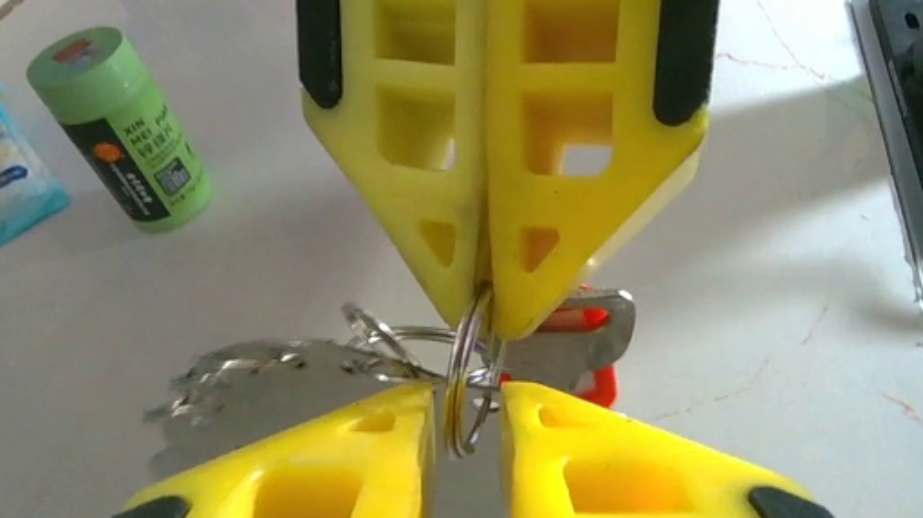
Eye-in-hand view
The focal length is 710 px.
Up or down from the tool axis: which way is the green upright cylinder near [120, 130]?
down

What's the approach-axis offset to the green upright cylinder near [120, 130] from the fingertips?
around 0.25 m

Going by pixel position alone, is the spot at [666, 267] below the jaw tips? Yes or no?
no

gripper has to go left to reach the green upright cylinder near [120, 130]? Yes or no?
yes

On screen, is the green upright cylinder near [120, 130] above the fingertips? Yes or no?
yes

